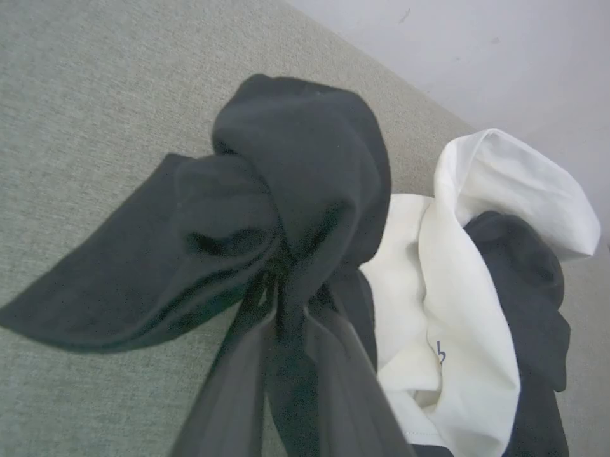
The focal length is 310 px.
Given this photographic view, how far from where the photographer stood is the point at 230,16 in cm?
25.3

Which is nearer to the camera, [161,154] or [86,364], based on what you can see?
[86,364]

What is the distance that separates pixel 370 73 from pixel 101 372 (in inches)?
13.48

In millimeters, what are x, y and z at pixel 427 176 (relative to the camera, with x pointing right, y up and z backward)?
(119, 50, -305)

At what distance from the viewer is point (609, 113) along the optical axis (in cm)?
46.6

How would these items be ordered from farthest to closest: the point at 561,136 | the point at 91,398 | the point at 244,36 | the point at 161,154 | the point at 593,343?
the point at 561,136 > the point at 593,343 > the point at 244,36 > the point at 161,154 > the point at 91,398

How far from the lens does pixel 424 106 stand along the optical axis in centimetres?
36.2

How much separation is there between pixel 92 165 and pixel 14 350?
89 millimetres

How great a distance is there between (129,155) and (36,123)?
45 millimetres

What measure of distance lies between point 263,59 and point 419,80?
1.045 feet

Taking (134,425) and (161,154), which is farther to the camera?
(161,154)

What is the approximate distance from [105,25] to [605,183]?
845 mm

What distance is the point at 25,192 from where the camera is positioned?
13.9 centimetres

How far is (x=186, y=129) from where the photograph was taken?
0.624ft

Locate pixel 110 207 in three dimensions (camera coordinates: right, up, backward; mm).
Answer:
(-97, 10, -154)

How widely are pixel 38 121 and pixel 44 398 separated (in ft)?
0.426

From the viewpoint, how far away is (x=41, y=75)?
0.160 m

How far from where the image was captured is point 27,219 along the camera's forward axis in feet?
0.445

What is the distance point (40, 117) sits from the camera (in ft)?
0.501

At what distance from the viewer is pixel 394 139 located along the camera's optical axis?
29.7cm

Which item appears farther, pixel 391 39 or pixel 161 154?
pixel 391 39

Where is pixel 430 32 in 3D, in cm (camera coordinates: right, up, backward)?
(16.7, 26.2, -40.6)

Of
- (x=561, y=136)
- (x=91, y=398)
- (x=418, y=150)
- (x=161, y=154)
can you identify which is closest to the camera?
(x=91, y=398)
